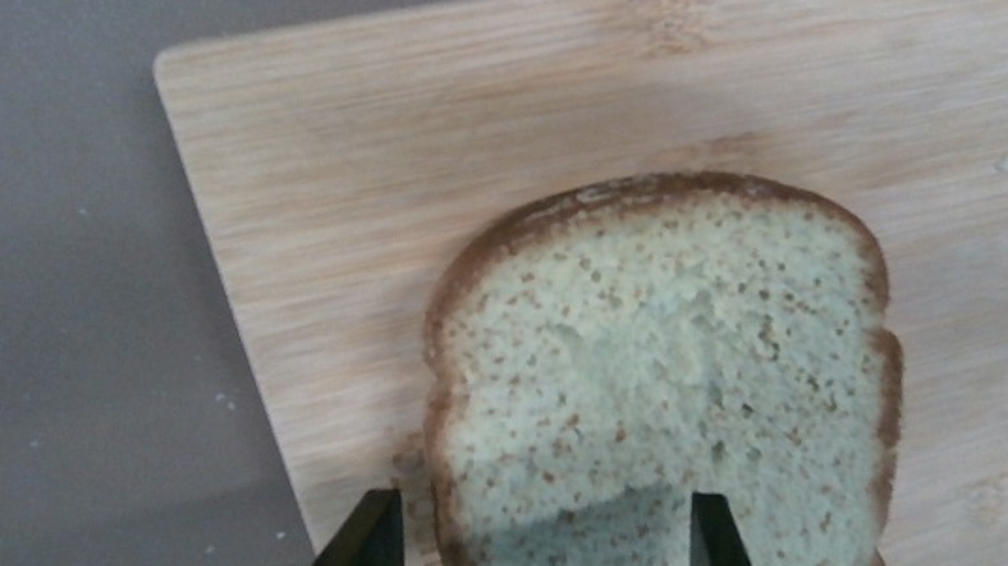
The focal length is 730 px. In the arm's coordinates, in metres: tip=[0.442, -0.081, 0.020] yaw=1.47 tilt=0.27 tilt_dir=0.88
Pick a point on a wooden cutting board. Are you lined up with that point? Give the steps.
Wooden cutting board: pixel (557, 91)
Where the gripper would land: (550, 527)
Gap right in the picture ~ 0.005 m
Gap up in the picture ~ 0.095 m
Picture right, in the arm's axes = (cos(yaw), sin(yaw)) = (cos(1.47), sin(1.47)) = (0.101, 0.995)
Picture up, in the arm's axes = (-sin(yaw), cos(yaw)) = (-0.995, 0.101)
Move = gap right * picture right + gap up * picture up = 0.005 * (0.101, 0.995) + 0.095 * (-0.995, 0.101) = (-0.094, 0.015) m
New position = tip + move = (0.442, -0.081) + (-0.094, 0.015) = (0.348, -0.066) m
Length of the move = sqrt((-0.094)**2 + 0.015**2) = 0.095 m
Lined up (within 0.02 m)? 0.095 >= 0.02, so no
